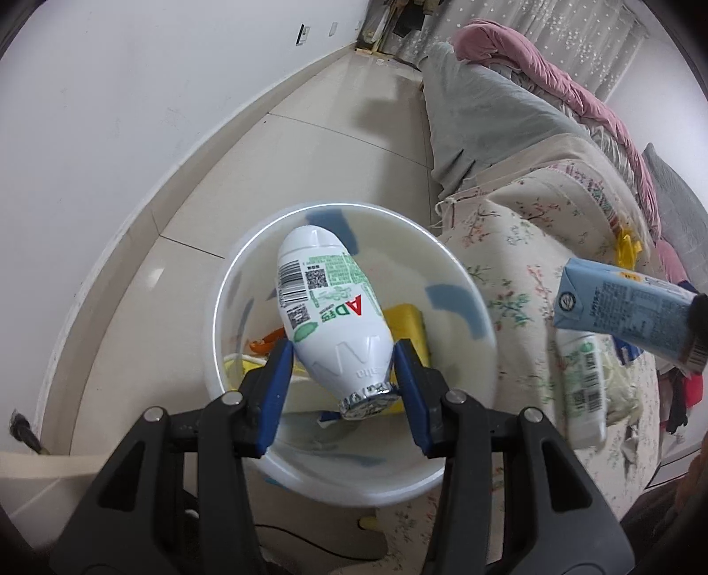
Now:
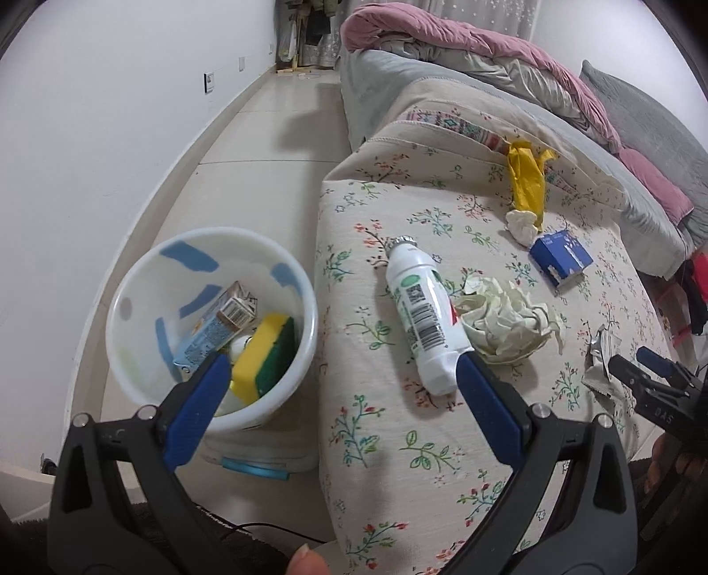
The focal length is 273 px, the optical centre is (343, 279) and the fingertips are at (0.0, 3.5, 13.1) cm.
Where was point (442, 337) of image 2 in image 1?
[601, 403]
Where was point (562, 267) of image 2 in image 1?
[631, 352]
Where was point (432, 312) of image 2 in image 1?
[598, 380]
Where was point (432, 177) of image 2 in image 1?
[565, 234]
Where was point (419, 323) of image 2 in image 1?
[590, 388]
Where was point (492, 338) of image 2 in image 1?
[611, 406]
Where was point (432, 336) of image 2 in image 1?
[596, 401]
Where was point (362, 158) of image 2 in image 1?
[526, 193]
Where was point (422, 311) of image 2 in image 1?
[593, 378]
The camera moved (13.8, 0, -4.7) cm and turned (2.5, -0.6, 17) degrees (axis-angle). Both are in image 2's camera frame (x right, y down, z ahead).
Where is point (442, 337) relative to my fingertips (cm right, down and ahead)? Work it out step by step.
In image 1: (601, 403)
Lens distortion: too large to triangulate
Depth by eye ≈ 14.9 cm
Right of the camera ≈ 5.8 cm
Down from the camera ≈ 3.4 cm
From the fingertips = (right, down, depth) - fingertips = (5.8, 3.4, 14.9) - (0.0, 3.5, 13.1) = (5.8, -0.1, 1.8) cm
Between the fingers? no
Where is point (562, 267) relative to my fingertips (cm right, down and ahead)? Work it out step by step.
In image 1: (631, 352)
Lens distortion: too large to triangulate
Depth by eye ≈ 21.8 cm
Right of the camera ≈ 23.1 cm
Down from the camera ≈ -1.3 cm
From the fingertips = (right, down, depth) - fingertips = (23.1, -1.3, 21.8) - (0.0, 3.5, 13.1) = (23.1, -4.8, 8.7) cm
Between the fingers? no
